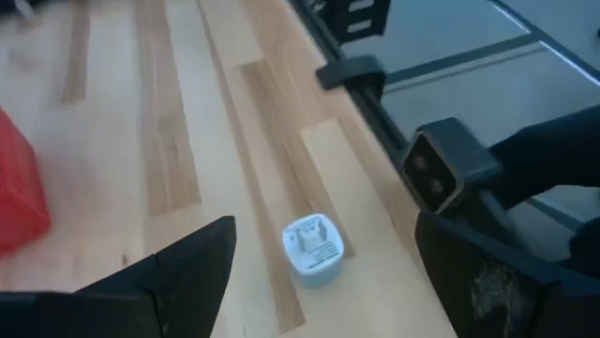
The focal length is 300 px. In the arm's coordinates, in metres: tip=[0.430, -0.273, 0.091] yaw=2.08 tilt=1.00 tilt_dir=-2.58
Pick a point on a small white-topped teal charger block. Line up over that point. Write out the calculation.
Small white-topped teal charger block: at (311, 238)
Going straight down, the gripper lands at: (332, 294)
Error right in the image ~ -0.009 m
Error up in the image ~ 0.019 m
Image right, in the arm's axes = (cos(yaw), sin(yaw)) = (cos(2.08), sin(2.08)) = (-0.487, 0.873)
Image up, in the arm's axes = (-sin(yaw), cos(yaw)) = (-0.873, -0.487)
Move = error right * image right + error up * image up = -0.009 * (-0.487, 0.873) + 0.019 * (-0.873, -0.487) = (-0.012, -0.017) m
Goal = tip + move = (0.430, -0.273) + (-0.012, -0.017) = (0.418, -0.290) m
Distance to move = sqrt((-0.012)**2 + (-0.017)**2) = 0.021 m
Lined up before moving (within 0.02 m)? 0.021 >= 0.02, so no
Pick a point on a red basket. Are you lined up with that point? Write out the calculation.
Red basket: at (23, 212)
Going straight down, the gripper lands at: (332, 294)
Error right in the image ~ -0.187 m
Error up in the image ~ 0.042 m
Image right, in the arm's axes = (cos(yaw), sin(yaw)) = (cos(2.08), sin(2.08)) = (-0.487, 0.873)
Image up, in the arm's axes = (-sin(yaw), cos(yaw)) = (-0.873, -0.487)
Move = error right * image right + error up * image up = -0.187 * (-0.487, 0.873) + 0.042 * (-0.873, -0.487) = (0.054, -0.184) m
Goal = tip + move = (0.430, -0.273) + (0.054, -0.184) = (0.484, -0.457) m
Distance to move = sqrt(0.054**2 + (-0.184)**2) = 0.192 m
Lined up (within 0.02 m)? 0.192 >= 0.02, so no
